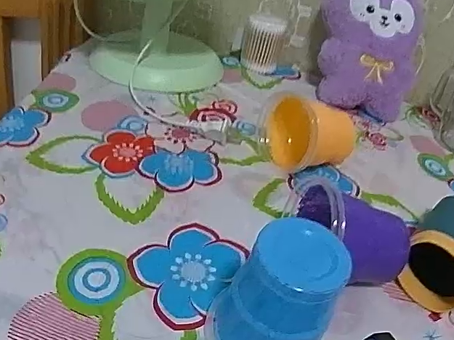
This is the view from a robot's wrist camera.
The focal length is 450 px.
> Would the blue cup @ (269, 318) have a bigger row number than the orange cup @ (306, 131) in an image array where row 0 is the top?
Yes.
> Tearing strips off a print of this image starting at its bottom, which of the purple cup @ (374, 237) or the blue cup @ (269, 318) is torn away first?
The blue cup.
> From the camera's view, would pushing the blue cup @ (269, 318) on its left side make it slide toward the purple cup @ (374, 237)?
Yes.
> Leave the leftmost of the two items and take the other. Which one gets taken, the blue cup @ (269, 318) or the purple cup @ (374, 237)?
The purple cup.
